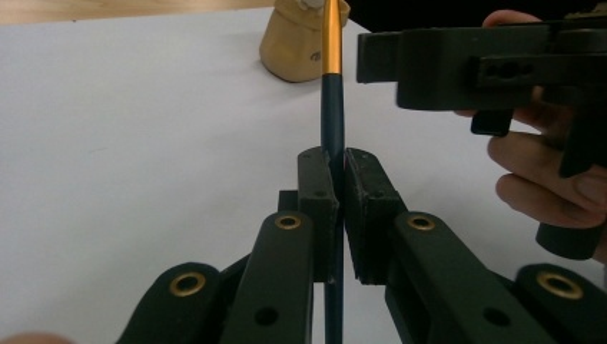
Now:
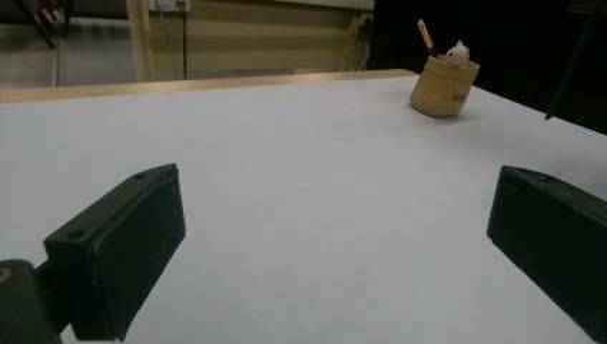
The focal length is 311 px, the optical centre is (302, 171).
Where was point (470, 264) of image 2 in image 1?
out of view
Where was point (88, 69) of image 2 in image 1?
out of view
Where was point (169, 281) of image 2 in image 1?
out of view
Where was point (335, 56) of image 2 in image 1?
out of view
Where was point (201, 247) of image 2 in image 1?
out of view
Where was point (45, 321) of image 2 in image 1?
on the gripper
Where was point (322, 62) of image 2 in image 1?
out of view
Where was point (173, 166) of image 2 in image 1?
on the gripper
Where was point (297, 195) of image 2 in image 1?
out of view
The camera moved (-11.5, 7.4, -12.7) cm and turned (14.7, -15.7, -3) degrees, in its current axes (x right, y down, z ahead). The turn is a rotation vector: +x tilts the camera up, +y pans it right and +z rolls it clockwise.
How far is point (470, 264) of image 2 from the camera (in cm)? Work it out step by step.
Same point in image 1: out of view, so can't triangulate
Estimated depth ≈ 22.0 cm
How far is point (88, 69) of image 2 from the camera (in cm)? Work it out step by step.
Same point in image 1: out of view, so can't triangulate
Estimated depth ≈ 226.4 cm
